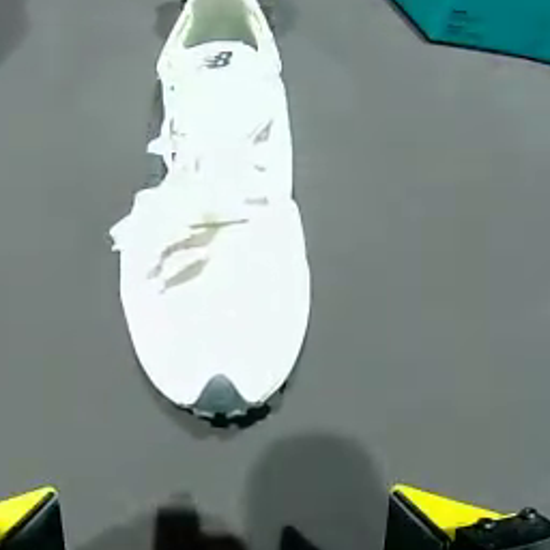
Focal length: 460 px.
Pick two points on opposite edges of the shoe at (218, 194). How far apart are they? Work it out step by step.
Real size: about 8.1 cm
Edges: (134, 206), (291, 185)
Size in the image = sqrt((291 - 134)^2 + (206 - 185)^2) = 158 px
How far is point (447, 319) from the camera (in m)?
0.268
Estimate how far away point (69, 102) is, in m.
0.362
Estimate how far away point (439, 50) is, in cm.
39.9
